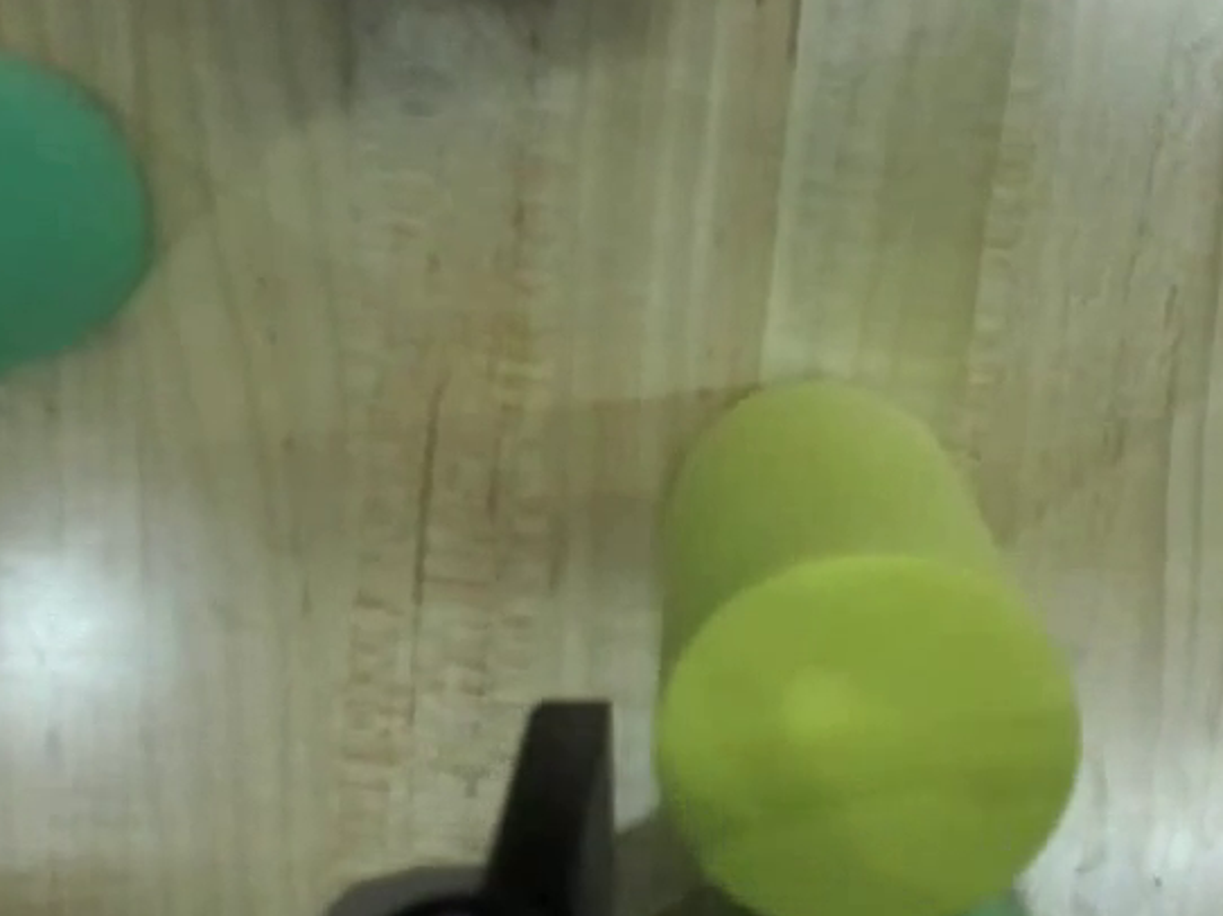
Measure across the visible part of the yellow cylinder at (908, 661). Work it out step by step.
True size ≈ 3.5 cm
Edges: (664, 661), (1061, 661)
Apparent size = 1061 - 664 = 397 px
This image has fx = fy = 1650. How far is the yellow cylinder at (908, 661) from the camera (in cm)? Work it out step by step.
Distance = focal length · true size / apparent size = 1650 · 3.5 / 397 = 14.5 cm
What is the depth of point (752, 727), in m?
0.146
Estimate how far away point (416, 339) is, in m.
0.214
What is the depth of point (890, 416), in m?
0.206
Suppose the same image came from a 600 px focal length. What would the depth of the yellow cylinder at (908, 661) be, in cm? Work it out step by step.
Distance = focal length · true size / apparent size = 600 · 3.5 / 397 = 5.3 cm
